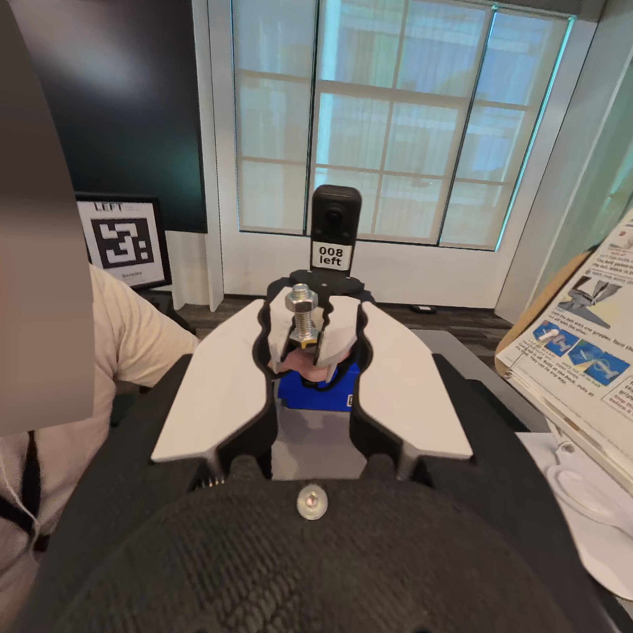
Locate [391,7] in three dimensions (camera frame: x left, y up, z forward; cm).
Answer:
(-64.0, 265.2, 227.6)

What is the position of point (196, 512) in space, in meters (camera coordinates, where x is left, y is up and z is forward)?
(0.022, -0.036, 0.049)

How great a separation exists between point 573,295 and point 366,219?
9.005ft

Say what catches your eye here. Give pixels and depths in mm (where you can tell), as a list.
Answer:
- blue bin [318,394]
- bolt [302,325]: 155 mm
- nut [301,301]: 145 mm
- instruction binder [565,342]: 379 mm

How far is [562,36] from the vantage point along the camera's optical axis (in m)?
2.420

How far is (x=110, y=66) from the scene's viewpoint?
1130 millimetres

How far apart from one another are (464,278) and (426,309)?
0.591 meters

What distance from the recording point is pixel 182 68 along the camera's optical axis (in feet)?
3.771

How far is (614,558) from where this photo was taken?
32.2cm

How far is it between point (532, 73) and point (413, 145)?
122.5cm

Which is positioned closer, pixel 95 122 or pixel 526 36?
pixel 95 122

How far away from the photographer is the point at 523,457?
0.062 m

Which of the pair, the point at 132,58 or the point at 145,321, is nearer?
the point at 145,321

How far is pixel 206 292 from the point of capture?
2842 millimetres

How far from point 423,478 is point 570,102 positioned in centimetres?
404.9

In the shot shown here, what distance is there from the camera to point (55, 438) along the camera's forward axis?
0.327 m

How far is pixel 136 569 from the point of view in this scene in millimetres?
42

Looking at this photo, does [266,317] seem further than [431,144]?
No
